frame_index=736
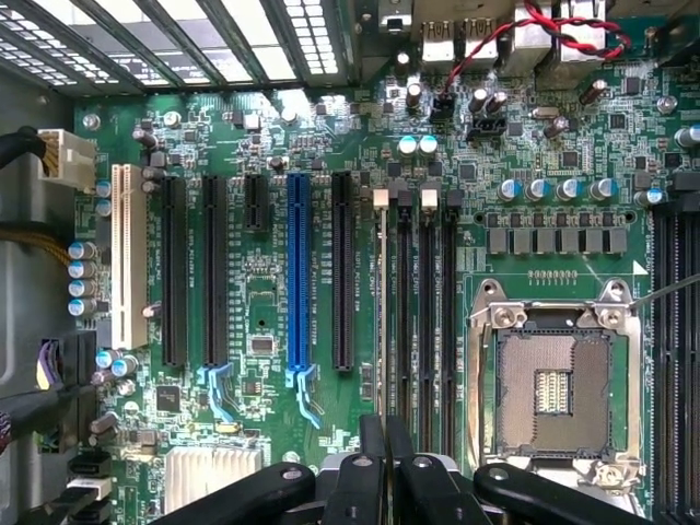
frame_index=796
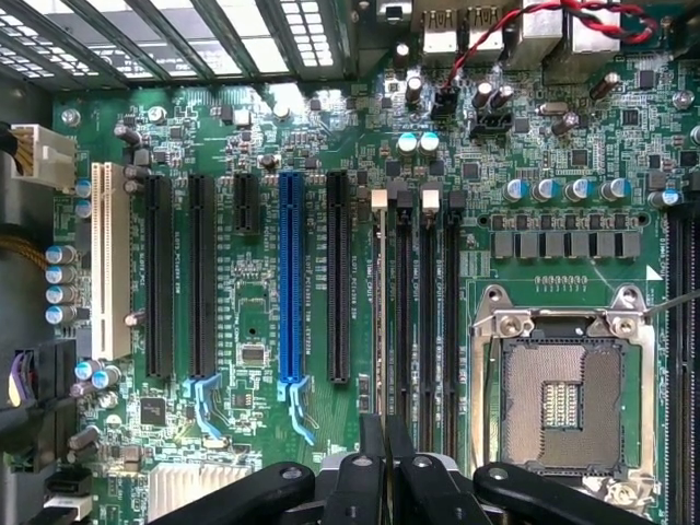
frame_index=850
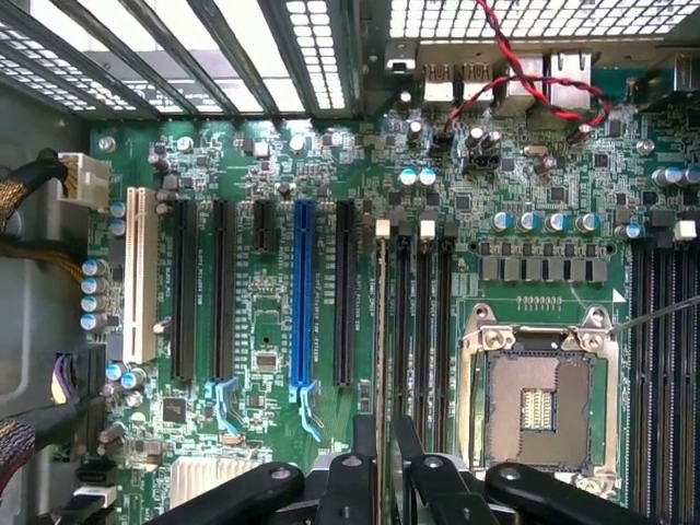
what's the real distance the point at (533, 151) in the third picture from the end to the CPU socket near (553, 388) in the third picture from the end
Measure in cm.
10.9 centimetres
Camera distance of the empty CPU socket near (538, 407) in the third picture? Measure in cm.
20.9 centimetres
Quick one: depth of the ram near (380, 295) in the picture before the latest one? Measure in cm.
18.6 centimetres
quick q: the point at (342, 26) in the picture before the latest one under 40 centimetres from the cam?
yes
